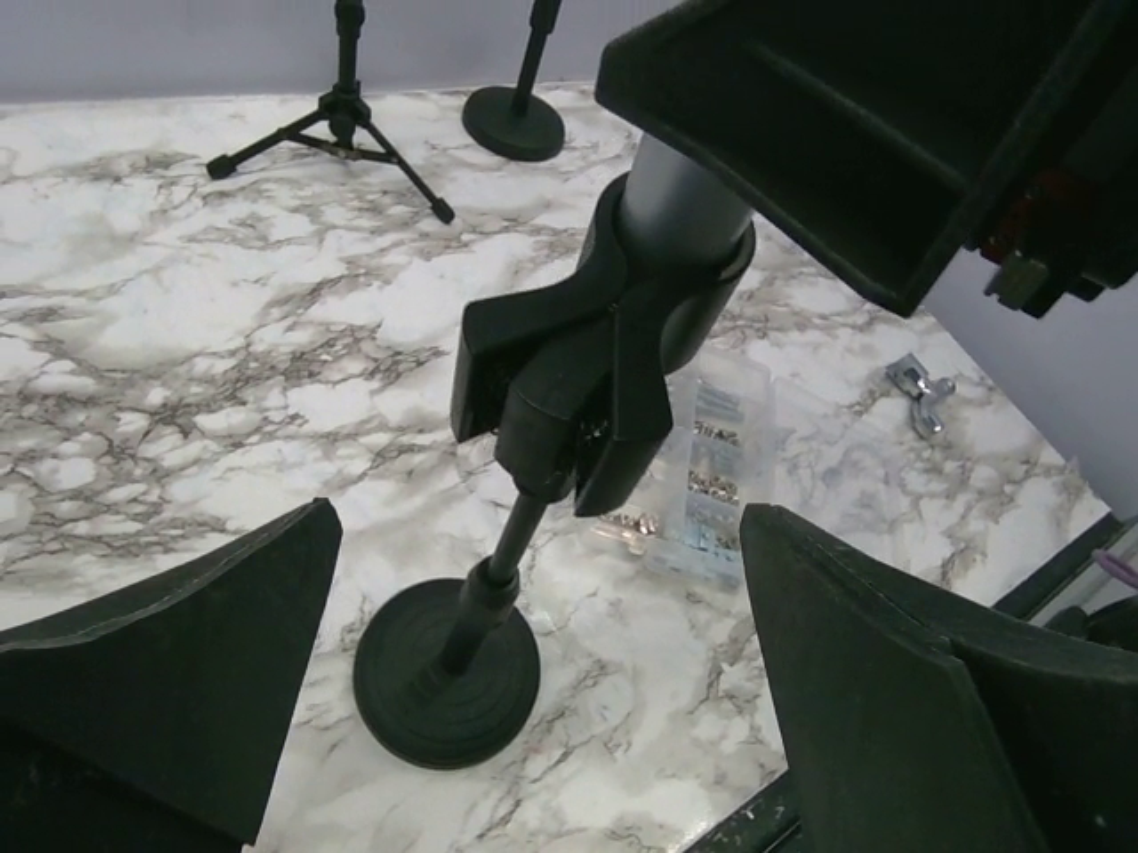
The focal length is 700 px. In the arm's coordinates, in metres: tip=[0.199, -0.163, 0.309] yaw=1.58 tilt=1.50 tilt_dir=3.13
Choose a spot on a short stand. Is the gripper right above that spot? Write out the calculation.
Short stand: pixel (448, 665)
Where the gripper would land: (405, 771)
Gap right in the image ≈ 0.014 m
Gap up in the image ≈ 0.052 m
Image right, in the arm's axes = (cos(yaw), sin(yaw)) = (cos(1.58), sin(1.58)) = (-0.009, 1.000)
Image up, in the arm's axes = (-sin(yaw), cos(yaw)) = (-1.000, -0.009)
Move = gap right * image right + gap up * image up = 0.014 * (-0.009, 1.000) + 0.052 * (-1.000, -0.009) = (-0.052, 0.014) m
New position = tip + move = (0.199, -0.163) + (-0.052, 0.014) = (0.147, -0.149) m
Length of the move = sqrt((-0.052)^2 + 0.014^2) = 0.054 m
Lined up (within 0.02 m)? 0.054 >= 0.02, so no
